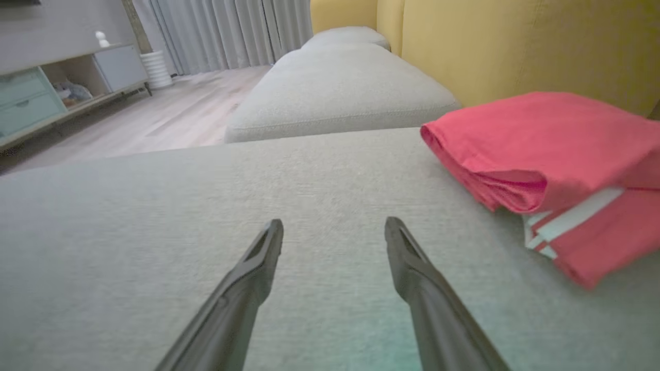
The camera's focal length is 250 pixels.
(1) Which has the lower depth value, pixel 484,264 or pixel 384,167?
Solution: Pixel 484,264.
(2) Let me check the distance from pixel 484,264 to pixel 217,230.
Solution: 7.5 inches.
(3) How far away from the viewer does pixel 217,230 sit?
Solution: 7.9 inches.
